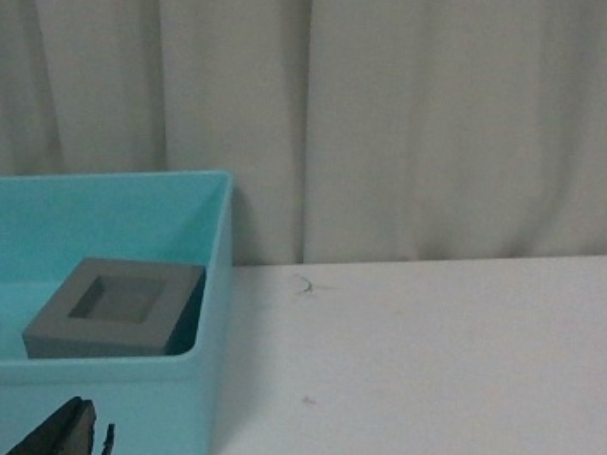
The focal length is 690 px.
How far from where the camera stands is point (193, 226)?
0.579 meters

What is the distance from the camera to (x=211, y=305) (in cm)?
41.4

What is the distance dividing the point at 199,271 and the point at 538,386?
0.827ft

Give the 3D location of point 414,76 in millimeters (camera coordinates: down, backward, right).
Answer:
(-114, -527, 84)

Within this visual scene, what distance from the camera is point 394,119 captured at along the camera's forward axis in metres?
0.544

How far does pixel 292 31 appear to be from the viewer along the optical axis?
517 millimetres

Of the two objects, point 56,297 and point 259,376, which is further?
point 259,376

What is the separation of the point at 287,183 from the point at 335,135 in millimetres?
63

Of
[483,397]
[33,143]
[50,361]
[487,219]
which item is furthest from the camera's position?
[487,219]

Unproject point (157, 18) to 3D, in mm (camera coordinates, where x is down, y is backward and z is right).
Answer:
(-157, -518, -110)

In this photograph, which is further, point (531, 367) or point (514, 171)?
point (514, 171)

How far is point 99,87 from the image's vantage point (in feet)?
1.738

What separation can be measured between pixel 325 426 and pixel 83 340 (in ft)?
0.549

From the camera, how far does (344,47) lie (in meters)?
0.509

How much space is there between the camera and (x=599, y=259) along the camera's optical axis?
0.629m

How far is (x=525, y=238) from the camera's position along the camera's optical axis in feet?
2.068

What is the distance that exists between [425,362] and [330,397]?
0.263 ft

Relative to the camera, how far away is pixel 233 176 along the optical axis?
57.7cm

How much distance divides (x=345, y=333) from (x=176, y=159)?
0.196 meters

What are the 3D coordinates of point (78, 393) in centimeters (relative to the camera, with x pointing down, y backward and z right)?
(9.0, -36.5, -12.2)

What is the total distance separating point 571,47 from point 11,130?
445mm

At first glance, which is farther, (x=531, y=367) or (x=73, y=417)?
(x=531, y=367)

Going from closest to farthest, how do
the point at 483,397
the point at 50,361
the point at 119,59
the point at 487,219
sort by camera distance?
the point at 50,361, the point at 483,397, the point at 119,59, the point at 487,219
